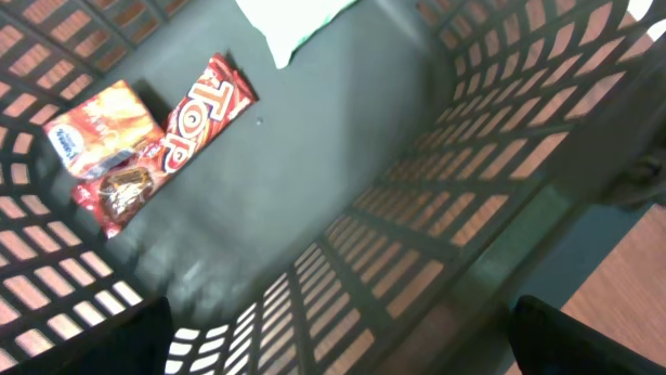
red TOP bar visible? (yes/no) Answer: yes
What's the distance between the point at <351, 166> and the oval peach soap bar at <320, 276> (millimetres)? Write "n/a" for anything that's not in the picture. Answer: n/a
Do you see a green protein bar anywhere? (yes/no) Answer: no
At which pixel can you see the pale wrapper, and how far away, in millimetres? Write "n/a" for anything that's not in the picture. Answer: <298, 22>, 298 mm
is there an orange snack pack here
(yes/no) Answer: yes
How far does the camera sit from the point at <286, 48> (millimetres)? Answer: 300 mm
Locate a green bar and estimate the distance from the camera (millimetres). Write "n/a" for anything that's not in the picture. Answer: n/a
